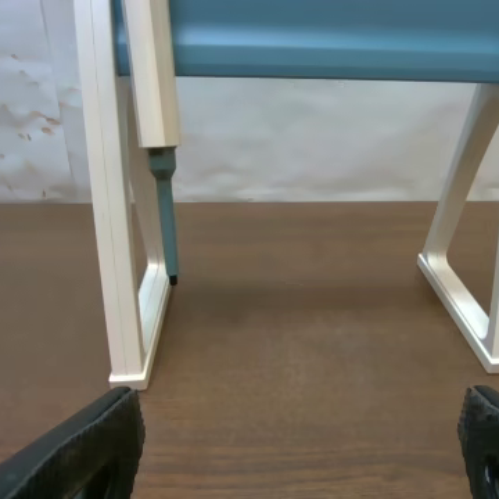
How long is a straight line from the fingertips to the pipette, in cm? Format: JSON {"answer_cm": 20.2}
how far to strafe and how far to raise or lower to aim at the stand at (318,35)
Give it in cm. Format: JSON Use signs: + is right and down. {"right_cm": 0.6, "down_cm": -6.2}
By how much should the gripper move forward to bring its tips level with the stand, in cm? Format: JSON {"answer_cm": 23.7}
